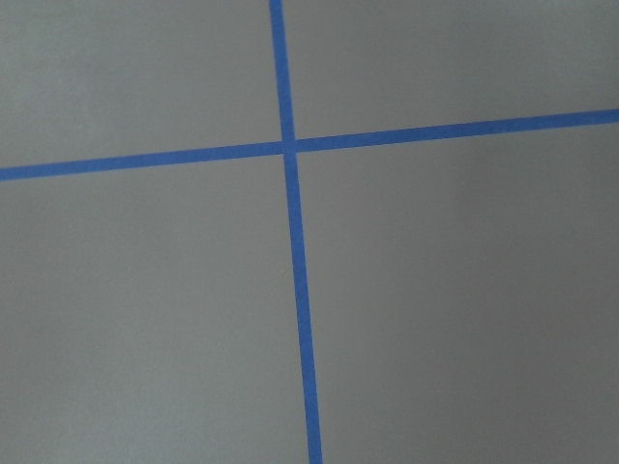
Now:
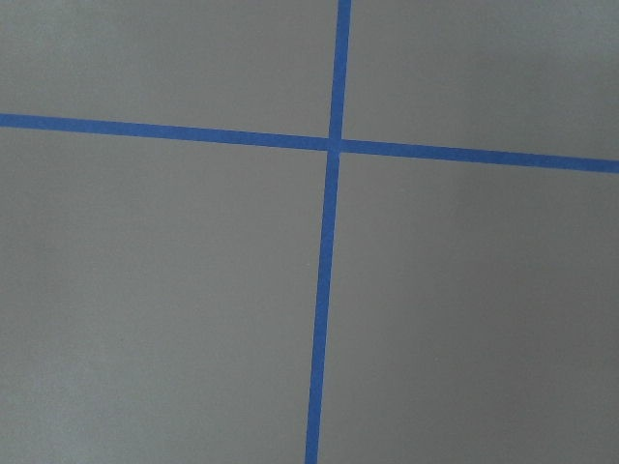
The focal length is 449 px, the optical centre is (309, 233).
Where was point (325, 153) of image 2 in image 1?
[281, 156]
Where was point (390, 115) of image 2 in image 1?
[340, 107]
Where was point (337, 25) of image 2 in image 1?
[272, 29]
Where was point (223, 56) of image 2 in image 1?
[167, 80]
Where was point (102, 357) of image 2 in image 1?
[94, 394]
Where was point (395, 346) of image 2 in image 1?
[385, 343]
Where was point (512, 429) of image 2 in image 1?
[527, 415]
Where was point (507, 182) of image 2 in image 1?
[474, 153]
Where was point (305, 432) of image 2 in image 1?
[306, 445]
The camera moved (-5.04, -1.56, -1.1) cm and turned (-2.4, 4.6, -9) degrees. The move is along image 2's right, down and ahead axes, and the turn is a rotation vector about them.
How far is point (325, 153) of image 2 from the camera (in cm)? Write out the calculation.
Match in image 1: (281, 156)
Lens distortion: small
Without the rotation = (281, 156) rotated by (2.4, -4.6, 9) degrees = (258, 130)
Shift in x = 258 - 325 = -67 px
Pixels from centre = 258 - 309 = -51 px
Depth = (focal length * move right - pixels from centre * move ahead) / shift = (449 * (-5.04) - (-51) * (-1.1)) / (-67) = (-2262.96 - 56.1) / (-67) = -2319.06 / (-67) = 34.6 cm
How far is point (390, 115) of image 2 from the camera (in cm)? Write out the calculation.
Match in image 1: (340, 107)
Lens distortion: small
Without the rotation = (340, 107) rotated by (2.4, -4.6, 9) degrees = (325, 91)
Shift in x = 325 - 390 = -65 px
Pixels from centre = 325 - 309 = 16 px
Depth = (focal length * move right - pixels from centre * move ahead) / shift = (449 * (-5.04) - 16 * (-1.1)) / (-65) = (-2262.96 - (-17.6)) / (-65) = -2245.36 / (-65) = 34.5 cm
